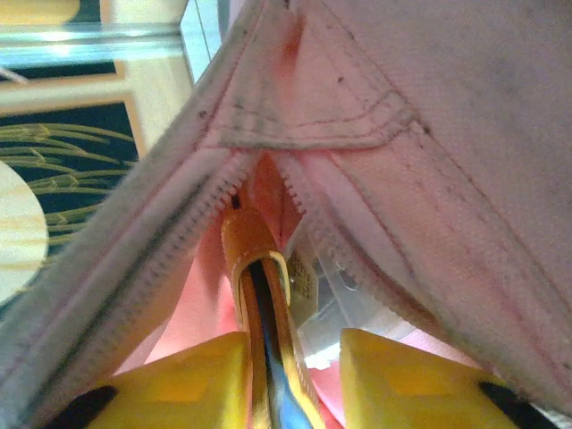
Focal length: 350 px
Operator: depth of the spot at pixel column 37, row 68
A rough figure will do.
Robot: Roughly 54 cm.
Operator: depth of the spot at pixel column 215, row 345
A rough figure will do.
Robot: Roughly 8 cm.
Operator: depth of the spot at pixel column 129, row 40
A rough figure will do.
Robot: Roughly 57 cm.
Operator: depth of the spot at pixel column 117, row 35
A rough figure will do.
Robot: Roughly 56 cm.
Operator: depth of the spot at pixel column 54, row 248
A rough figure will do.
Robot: Roughly 56 cm.
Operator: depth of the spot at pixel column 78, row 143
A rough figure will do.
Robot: Roughly 57 cm.
